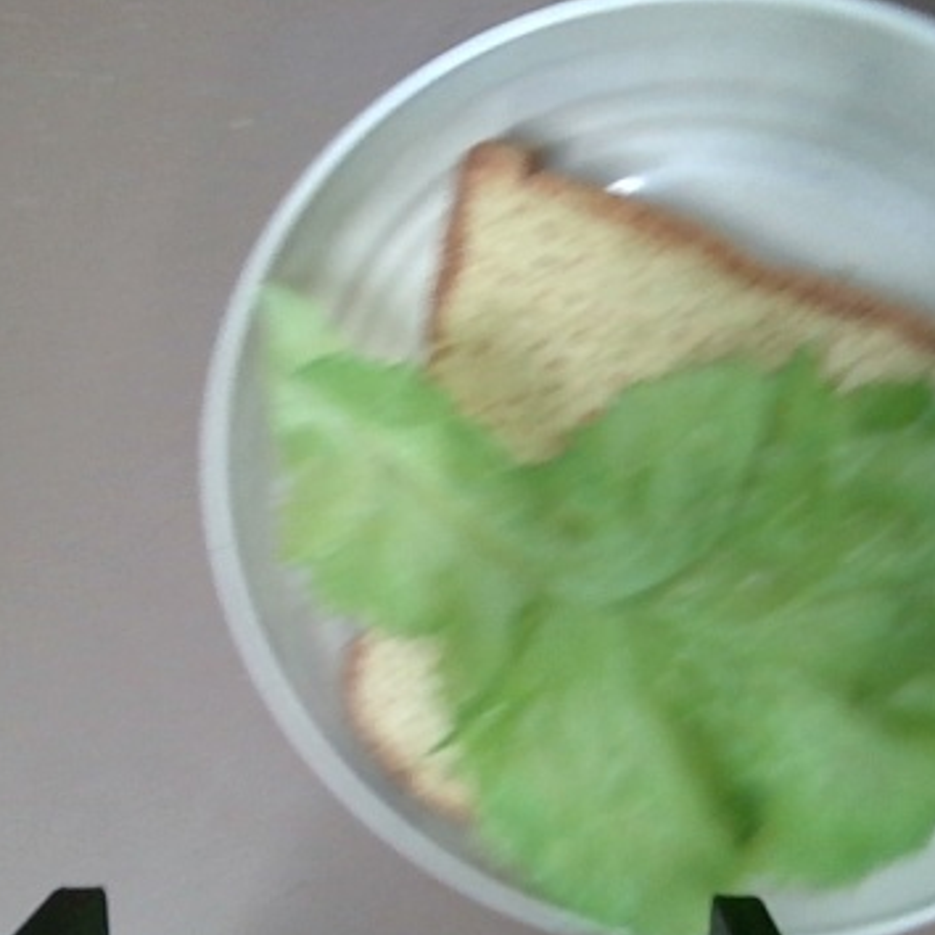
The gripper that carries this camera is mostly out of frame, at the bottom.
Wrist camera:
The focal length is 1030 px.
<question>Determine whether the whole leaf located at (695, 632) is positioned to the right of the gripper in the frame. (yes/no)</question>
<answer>Yes</answer>
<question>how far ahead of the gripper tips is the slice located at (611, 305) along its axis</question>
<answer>2 inches</answer>
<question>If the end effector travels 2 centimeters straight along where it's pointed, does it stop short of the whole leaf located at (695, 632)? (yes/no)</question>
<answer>Yes</answer>
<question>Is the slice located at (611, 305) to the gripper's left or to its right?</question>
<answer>Right</answer>
